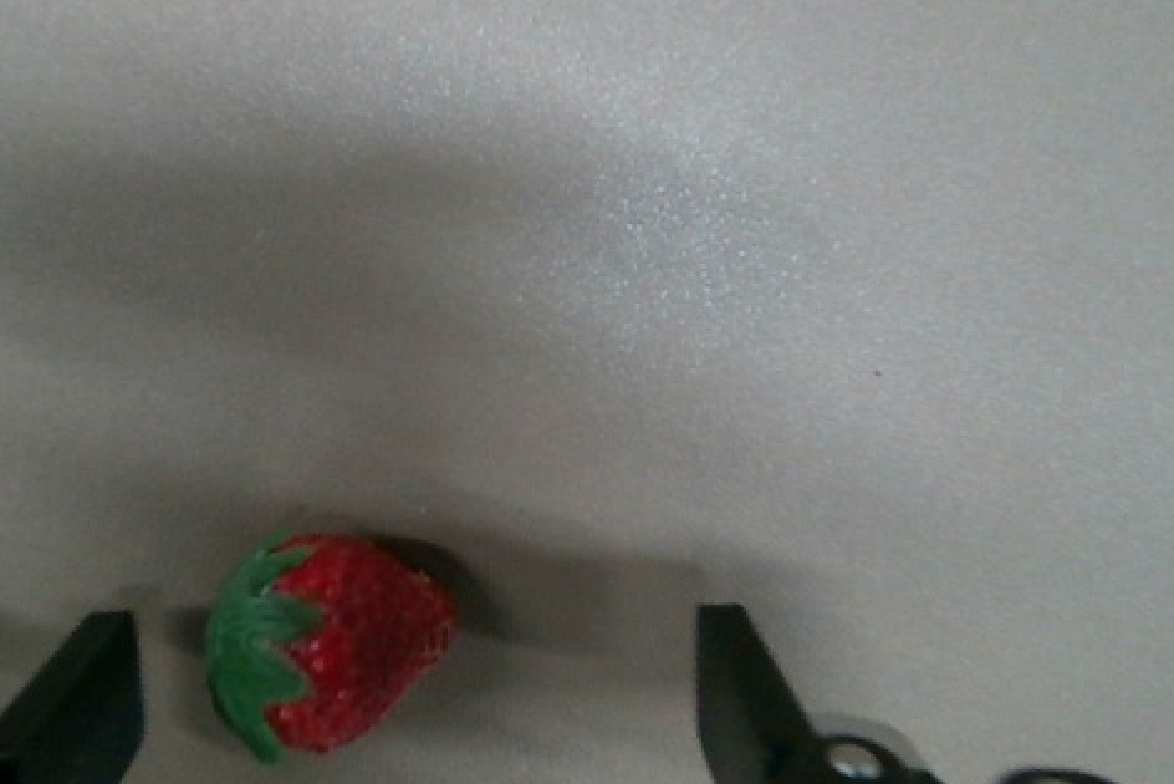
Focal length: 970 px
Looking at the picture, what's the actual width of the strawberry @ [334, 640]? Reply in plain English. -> Something like 3 cm.
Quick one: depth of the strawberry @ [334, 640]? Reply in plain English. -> Looks like 13 cm.
